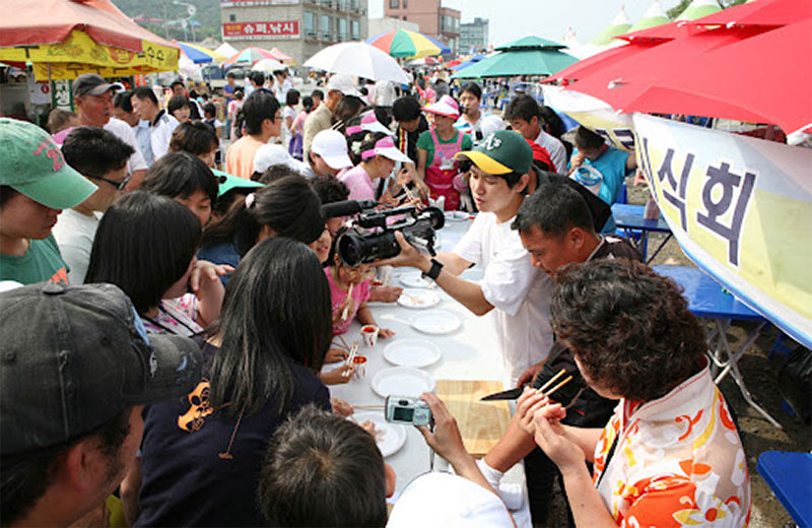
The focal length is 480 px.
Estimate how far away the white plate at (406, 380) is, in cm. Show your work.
Opposite edges: (370, 383), (434, 380)
True size ≈ 29.6 cm
Apparent size = √((434 − 370)² + (383 − 380)²) = 64 px
Depth = focal length × true size / apparent size = 480 × 29.6 / 64 = 222.0 cm
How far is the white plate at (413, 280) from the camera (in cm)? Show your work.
Opposite edges: (399, 282), (432, 282)
True size ≈ 25.0 cm
Apparent size = 432 − 399 = 33 px
Depth = focal length × true size / apparent size = 480 × 25.0 / 33 = 363.6 cm
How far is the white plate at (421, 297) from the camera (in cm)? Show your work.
Opposite edges: (398, 298), (441, 300)
True size ≈ 28.5 cm
Apparent size = √((441 − 398)² + (300 − 298)²) = 43 px
Depth = focal length × true size / apparent size = 480 × 28.5 / 43 = 318.1 cm
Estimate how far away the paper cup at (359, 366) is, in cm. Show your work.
Opposite edges: (360, 354), (357, 378)
True size ≈ 11.5 cm
Apparent size = √((360 − 357)² + (378 − 354)²) = 24 px
Depth = focal length × true size / apparent size = 480 × 11.5 / 24 = 230.0 cm
